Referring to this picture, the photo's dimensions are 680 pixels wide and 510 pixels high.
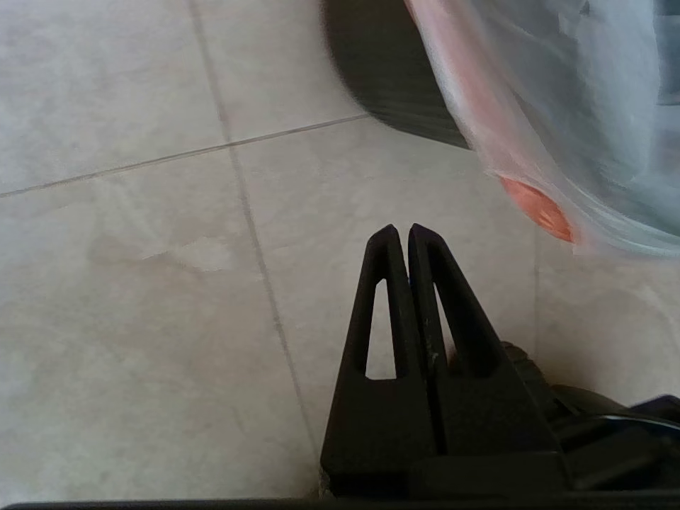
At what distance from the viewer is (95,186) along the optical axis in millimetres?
364

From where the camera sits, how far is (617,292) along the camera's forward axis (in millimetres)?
603

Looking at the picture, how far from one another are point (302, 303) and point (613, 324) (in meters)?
0.457

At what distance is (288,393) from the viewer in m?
0.477

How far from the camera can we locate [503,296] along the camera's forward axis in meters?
0.533

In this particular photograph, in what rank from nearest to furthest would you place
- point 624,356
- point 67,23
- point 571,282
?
point 67,23, point 571,282, point 624,356

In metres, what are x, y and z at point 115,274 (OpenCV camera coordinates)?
(-0.187, 0.016, 0.390)

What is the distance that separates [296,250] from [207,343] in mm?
120

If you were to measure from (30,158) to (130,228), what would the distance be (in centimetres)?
8.2

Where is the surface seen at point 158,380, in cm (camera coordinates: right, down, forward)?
(-16.8, 11.6, 43.0)

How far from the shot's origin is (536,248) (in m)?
0.532

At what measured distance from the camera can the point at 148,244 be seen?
0.390 metres

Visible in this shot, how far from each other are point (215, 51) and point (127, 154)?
0.104 m

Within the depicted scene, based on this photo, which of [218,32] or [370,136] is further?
[370,136]

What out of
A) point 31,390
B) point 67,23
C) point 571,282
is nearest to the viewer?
point 67,23

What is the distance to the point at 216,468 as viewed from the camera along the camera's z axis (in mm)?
479

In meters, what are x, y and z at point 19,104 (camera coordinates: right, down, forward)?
(-0.226, -0.106, 0.335)

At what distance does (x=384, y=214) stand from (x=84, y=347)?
11.43 inches

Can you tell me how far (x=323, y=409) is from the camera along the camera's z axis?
1.633ft

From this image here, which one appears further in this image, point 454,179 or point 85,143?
point 454,179

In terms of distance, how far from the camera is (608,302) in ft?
1.981

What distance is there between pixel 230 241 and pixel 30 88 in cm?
17.7

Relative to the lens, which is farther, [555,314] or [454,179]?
[555,314]
